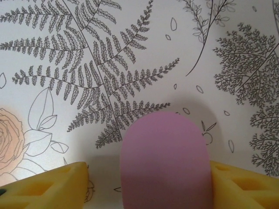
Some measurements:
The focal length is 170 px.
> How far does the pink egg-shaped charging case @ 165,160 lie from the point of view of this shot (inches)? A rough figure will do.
3 inches
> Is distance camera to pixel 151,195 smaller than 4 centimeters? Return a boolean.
False
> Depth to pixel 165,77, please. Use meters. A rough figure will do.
0.10 meters
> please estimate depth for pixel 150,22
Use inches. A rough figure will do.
4 inches
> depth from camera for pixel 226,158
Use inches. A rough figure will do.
4 inches
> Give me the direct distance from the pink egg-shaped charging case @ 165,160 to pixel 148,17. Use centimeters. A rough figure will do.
9 centimeters
